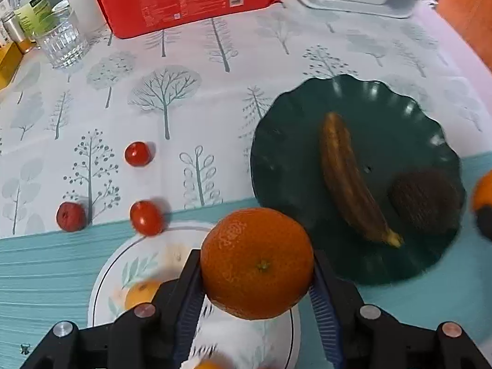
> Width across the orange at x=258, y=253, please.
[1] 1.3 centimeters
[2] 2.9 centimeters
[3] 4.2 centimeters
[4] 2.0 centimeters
[3] 4.2 centimeters
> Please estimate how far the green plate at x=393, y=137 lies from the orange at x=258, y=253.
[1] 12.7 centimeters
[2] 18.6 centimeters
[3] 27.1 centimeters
[3] 27.1 centimeters
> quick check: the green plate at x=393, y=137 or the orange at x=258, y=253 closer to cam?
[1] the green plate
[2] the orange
[2] the orange
